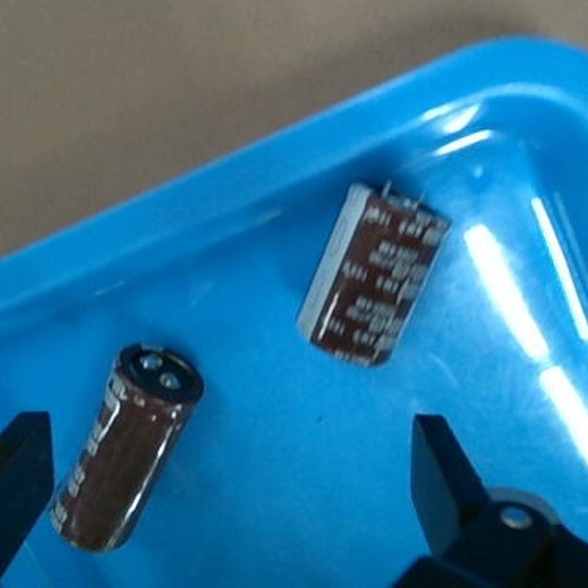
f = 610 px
Question: Looking down the gripper's axis, how far ahead of the tips is the tray near (234, 302)?
Options: 12 centimetres | 2 centimetres | 6 centimetres | 4 centimetres
Answer: 4 centimetres

Question: How much do I need to move up or down, in my own frame, to center the gripper on the tray near (234, 302)?
Options: 3 centimetres up | 3 centimetres down
Answer: 3 centimetres up

